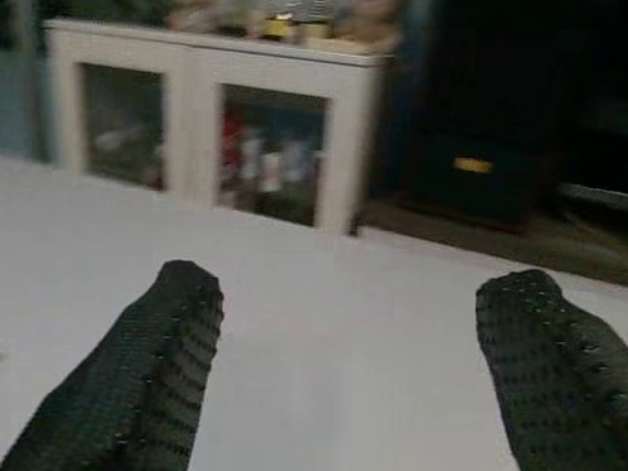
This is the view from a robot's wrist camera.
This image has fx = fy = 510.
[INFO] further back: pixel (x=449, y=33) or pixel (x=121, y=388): pixel (x=449, y=33)
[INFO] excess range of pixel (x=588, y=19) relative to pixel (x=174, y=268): 0.74 m
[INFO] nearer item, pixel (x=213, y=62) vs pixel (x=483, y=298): pixel (x=483, y=298)
